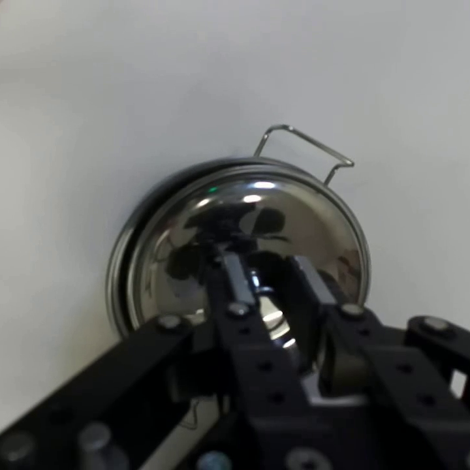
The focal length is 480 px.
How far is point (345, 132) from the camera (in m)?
0.217
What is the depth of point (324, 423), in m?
0.081
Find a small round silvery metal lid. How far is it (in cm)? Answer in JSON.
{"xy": [250, 204], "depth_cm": 18.5}
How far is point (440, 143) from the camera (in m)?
0.223
